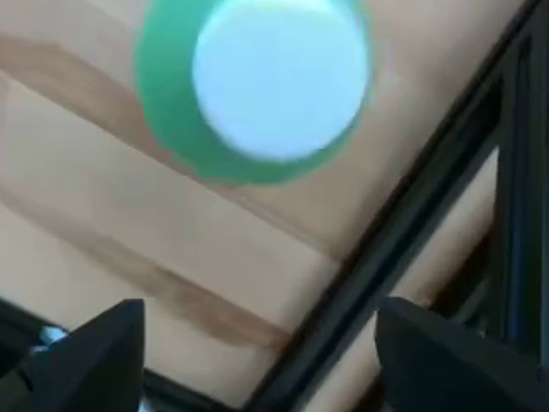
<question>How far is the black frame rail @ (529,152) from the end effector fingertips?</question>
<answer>Roughly 13.3 centimetres.</answer>
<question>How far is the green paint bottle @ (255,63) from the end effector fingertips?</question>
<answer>Roughly 5.0 centimetres.</answer>
